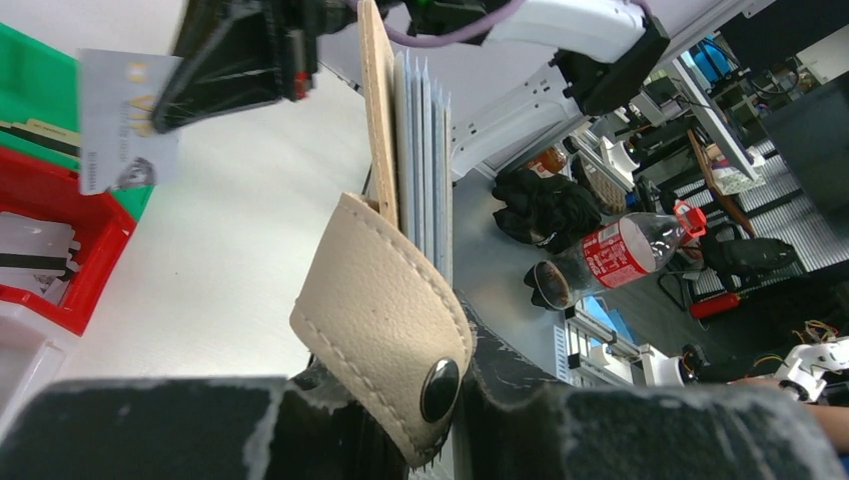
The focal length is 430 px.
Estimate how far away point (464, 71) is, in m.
0.845
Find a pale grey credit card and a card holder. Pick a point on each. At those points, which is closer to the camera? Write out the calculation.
Pale grey credit card: pixel (118, 121), depth ≈ 24.1 cm
Card holder: pixel (378, 110), depth ≈ 8.8 cm
Compare the depths: 8.8 < 24.1
Answer: card holder
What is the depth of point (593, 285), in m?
0.783
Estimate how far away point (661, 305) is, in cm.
361.8
